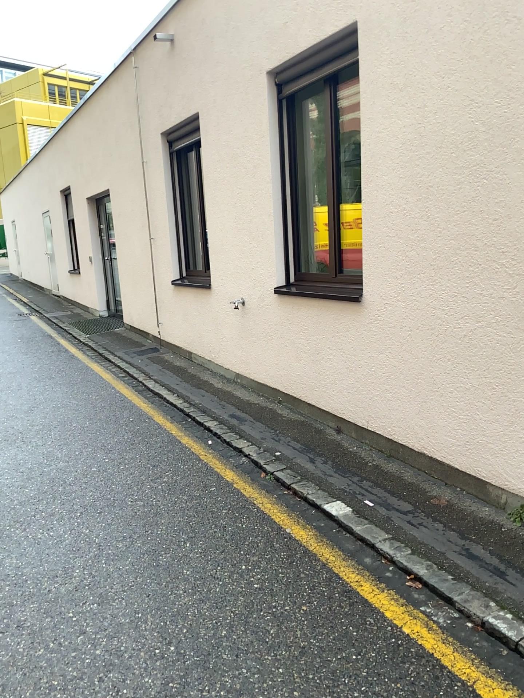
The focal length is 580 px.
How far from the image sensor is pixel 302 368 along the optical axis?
4688 millimetres

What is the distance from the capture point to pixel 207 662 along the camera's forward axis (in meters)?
2.14

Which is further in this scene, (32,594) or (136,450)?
(136,450)

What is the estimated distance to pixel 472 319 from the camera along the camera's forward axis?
3.07 meters

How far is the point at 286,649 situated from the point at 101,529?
1323 mm

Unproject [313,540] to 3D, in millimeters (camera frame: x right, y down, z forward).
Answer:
(271, 1015, 2961)

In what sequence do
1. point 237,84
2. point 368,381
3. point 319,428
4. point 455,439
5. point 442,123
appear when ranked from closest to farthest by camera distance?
point 442,123 → point 455,439 → point 368,381 → point 319,428 → point 237,84

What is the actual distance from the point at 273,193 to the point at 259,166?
0.26m

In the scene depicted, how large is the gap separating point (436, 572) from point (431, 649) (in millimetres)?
469

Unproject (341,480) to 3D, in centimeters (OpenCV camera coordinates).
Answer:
(50, 86, 360)

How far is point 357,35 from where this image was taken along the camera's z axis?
11.8ft

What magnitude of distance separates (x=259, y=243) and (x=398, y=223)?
5.51 feet

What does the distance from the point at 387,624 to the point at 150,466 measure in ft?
6.77

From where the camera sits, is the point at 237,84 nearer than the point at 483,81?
No

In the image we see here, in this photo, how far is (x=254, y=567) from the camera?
2736 millimetres

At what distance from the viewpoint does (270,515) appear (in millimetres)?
3238

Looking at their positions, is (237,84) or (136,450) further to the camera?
(237,84)

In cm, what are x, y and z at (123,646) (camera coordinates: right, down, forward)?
(-53, 117, 222)

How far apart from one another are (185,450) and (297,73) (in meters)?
2.90

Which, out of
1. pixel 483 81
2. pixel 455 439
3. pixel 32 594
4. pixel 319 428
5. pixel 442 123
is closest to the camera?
pixel 32 594

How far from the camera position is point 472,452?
3244 millimetres

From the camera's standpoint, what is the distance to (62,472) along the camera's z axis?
3.83 meters

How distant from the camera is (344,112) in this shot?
14.0ft
